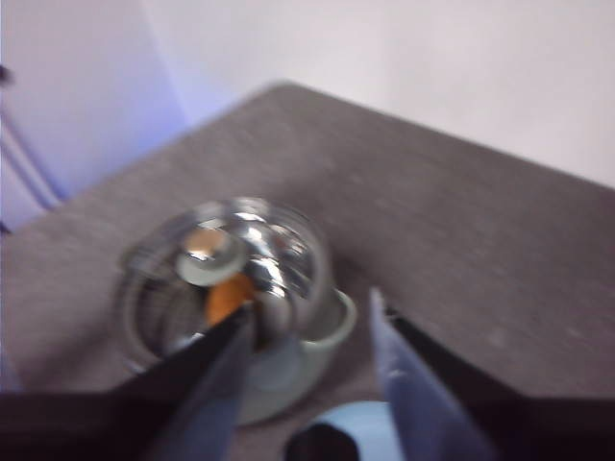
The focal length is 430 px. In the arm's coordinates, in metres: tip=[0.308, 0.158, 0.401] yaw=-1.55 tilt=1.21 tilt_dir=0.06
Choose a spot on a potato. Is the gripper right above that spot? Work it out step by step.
Potato: at (229, 298)
Spot straight below the gripper: below the picture
Gap right in the picture ≈ -0.118 m
Gap up in the picture ≈ 0.229 m
Picture right, in the arm's axes = (cos(yaw), sin(yaw)) = (cos(-1.55), sin(-1.55)) = (0.021, -1.000)
Picture up, in the arm's axes = (-sin(yaw), cos(yaw)) = (1.000, 0.021)
Move = gap right × picture right + gap up × picture up = -0.118 × (0.021, -1.000) + 0.229 × (1.000, 0.021) = (0.227, 0.123) m
Target = tip + move = (0.308, 0.158) + (0.227, 0.123) = (0.535, 0.281) m
Distance to move = √(0.227² + 0.123²) = 0.258 m
Lined up (within 0.02 m)? 0.258 ≥ 0.02, so no
